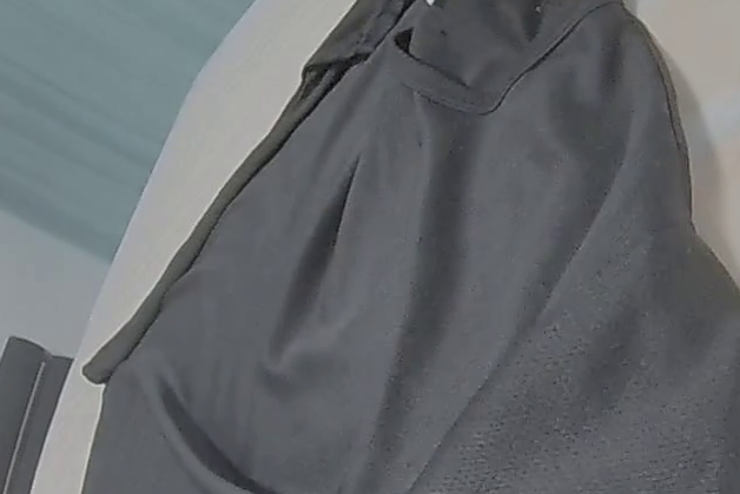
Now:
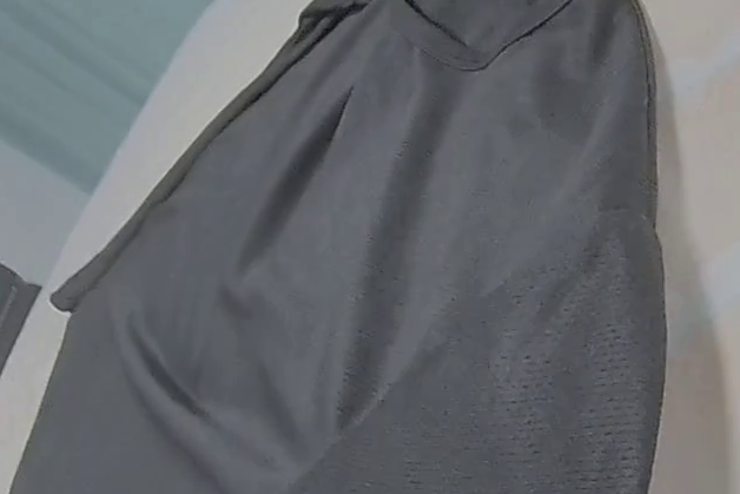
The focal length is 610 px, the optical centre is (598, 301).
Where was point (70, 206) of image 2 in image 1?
[90, 276]
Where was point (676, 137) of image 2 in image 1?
[736, 177]
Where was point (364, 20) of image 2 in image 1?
[369, 70]
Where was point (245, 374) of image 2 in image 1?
[297, 459]
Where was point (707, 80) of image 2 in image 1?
out of view
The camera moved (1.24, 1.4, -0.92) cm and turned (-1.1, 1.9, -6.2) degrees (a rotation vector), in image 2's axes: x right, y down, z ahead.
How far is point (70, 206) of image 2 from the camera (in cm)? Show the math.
Match in image 1: (90, 276)
Lens distortion: too large to triangulate
Depth ≈ 197.6 cm
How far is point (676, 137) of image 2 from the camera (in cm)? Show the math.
Match in image 1: (736, 177)
Lens distortion: small
Corrected for the turn = (736, 177) rotated by (1.1, -1.9, 6.2) degrees = (729, 180)
Parallax in x = 729 - 676 = 53 px
Pixels from centre = 729 - 598 = 131 px
Depth = (focal length × move right - pixels from centre × move ahead) / parallax = (610 × 1.24 - 131 × (-0.92)) / 53 = (756.4 - (-120.52)) / 53 = 876.92 / 53 = 16.5 cm
